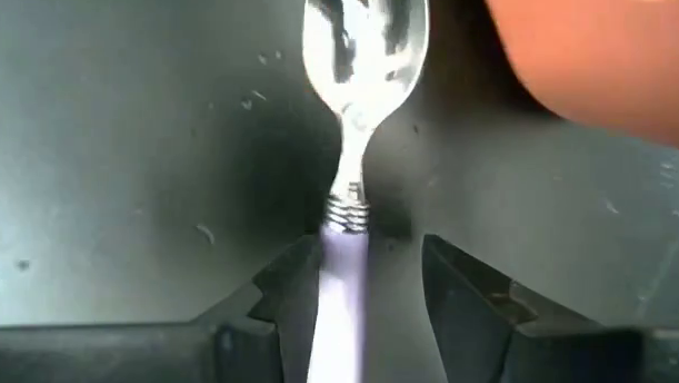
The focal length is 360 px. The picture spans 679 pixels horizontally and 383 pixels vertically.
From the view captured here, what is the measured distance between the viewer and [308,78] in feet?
0.361

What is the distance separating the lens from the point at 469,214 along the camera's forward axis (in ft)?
0.406

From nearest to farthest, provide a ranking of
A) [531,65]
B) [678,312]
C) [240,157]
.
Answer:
[531,65]
[240,157]
[678,312]

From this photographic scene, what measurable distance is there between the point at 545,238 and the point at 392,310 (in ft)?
0.198

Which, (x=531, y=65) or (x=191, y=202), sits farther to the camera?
(x=191, y=202)

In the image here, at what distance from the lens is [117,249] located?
0.376 feet

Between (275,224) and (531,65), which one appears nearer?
(531,65)

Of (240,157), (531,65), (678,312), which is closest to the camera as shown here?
(531,65)

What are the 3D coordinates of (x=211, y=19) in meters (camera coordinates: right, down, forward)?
(-0.037, -0.050, 0.105)

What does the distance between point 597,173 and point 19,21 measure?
187 mm

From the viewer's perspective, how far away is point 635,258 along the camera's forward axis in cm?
13.4

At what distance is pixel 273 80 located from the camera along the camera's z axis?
0.359ft

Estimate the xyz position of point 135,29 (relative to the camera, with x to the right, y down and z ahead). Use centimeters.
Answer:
(-5.9, -4.7, 10.3)

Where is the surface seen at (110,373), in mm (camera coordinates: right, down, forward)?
(-23, 18, 35)

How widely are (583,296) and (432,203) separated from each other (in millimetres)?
72

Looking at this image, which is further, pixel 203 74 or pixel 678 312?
pixel 678 312

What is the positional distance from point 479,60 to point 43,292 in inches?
6.23

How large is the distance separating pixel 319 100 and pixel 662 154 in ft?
0.401

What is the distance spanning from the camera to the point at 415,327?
0.130 meters

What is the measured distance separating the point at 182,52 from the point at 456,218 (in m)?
0.101

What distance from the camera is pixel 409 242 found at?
12.3 centimetres

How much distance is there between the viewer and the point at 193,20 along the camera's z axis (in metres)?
0.104

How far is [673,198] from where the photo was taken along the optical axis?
131 millimetres
